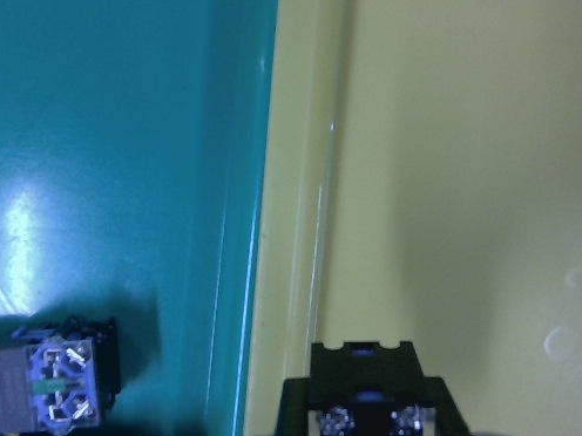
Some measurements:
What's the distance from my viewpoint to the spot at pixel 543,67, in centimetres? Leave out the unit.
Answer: 21.4
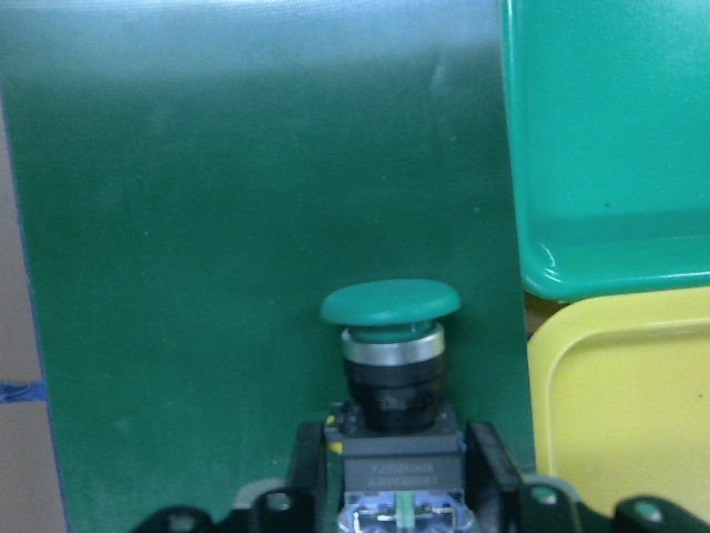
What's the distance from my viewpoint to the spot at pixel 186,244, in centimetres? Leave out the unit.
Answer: 15.5
